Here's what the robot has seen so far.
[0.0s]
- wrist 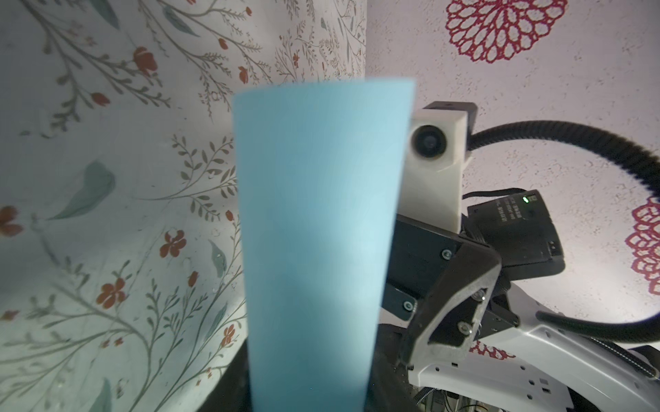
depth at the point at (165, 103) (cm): 13.0
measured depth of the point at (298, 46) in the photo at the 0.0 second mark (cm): 25.9
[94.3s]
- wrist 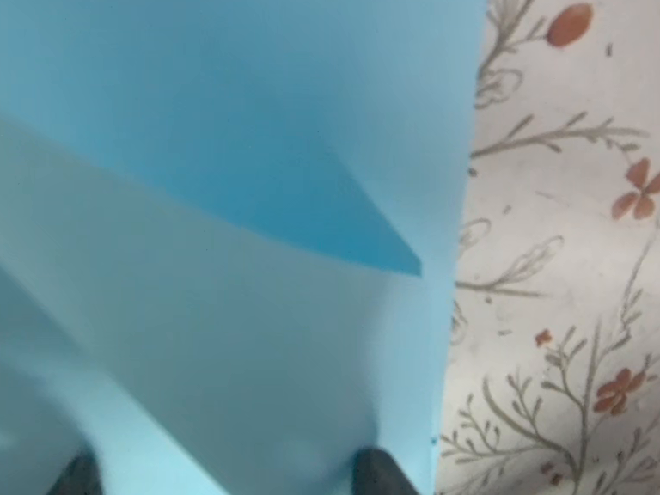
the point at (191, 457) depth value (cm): 10.0
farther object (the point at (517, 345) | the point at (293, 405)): point at (517, 345)
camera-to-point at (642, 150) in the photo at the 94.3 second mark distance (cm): 11.1
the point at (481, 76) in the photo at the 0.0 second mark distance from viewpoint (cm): 52.3
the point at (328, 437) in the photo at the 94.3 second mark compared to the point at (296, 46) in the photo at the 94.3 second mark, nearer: point at (296, 46) in the photo at the 94.3 second mark
